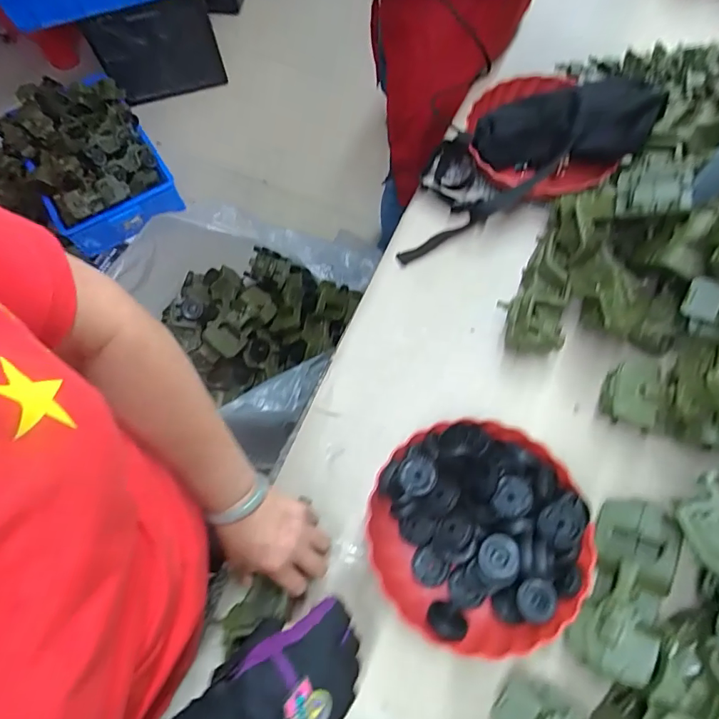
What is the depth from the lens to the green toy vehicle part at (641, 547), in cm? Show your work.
Opposite edges: (649, 501), (649, 591)
Real size across the line of sight ≈ 9.9 cm
Apparent size = 591 − 501 = 90 px
Focal length ≈ 450 px
Distance = focal length × real size ÷ apparent size = 450 × 9.9 ÷ 90 = 49.5 cm
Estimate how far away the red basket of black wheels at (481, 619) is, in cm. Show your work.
Opposite edges: (481, 419), (481, 659)
Real size across the line of sight ≈ 26.7 cm
Apparent size = 659 − 419 = 240 px
Distance = focal length × real size ÷ apparent size = 450 × 26.7 ÷ 240 = 50.1 cm
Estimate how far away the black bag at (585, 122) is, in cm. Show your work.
Opposite edges: (473, 130), (661, 115)
Real size across the line of sight ≈ 28.3 cm
Apparent size = √((661 − 473)² + (130 − 115)²) = 189 px
Distance = focal length × real size ÷ apparent size = 450 × 28.3 ÷ 189 = 67.4 cm
